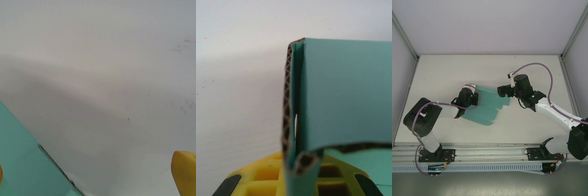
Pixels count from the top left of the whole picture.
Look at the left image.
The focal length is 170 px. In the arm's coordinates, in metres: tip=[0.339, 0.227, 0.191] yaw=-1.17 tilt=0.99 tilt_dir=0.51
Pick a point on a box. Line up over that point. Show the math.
Box: pixel (1, 137)
Spot straight below the gripper: (102, 182)
Offset right in the picture ≈ -0.089 m
Offset up in the picture ≈ 0.034 m
Picture right, in the arm's axes = (cos(yaw), sin(yaw)) = (cos(-1.17), sin(-1.17)) = (0.390, -0.921)
Picture up, in the arm's axes = (-sin(yaw), cos(yaw)) = (0.921, 0.390)
Move = offset right × picture right + offset up × picture up = -0.089 × (0.390, -0.921) + 0.034 × (0.921, 0.390) = (-0.003, 0.095) m
New position = tip + move = (0.339, 0.227) + (-0.003, 0.095) = (0.336, 0.322) m
Distance to move = √((-0.003)² + 0.095²) = 0.095 m
Already lined up (within 0.02 m)? 0.095 ≥ 0.02, so no
